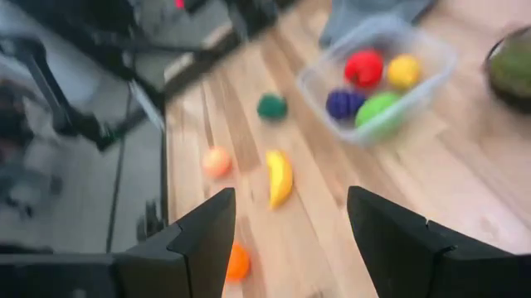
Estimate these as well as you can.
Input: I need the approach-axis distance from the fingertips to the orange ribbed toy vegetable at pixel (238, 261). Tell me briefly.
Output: Still 204 millimetres.
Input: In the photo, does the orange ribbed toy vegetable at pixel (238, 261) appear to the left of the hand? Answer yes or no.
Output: Yes.
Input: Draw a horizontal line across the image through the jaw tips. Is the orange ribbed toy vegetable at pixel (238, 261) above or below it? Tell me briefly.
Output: In the image, the orange ribbed toy vegetable at pixel (238, 261) is below the jaw tips.
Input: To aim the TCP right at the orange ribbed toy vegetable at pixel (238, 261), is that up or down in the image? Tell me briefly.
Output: Down, in its own frame.
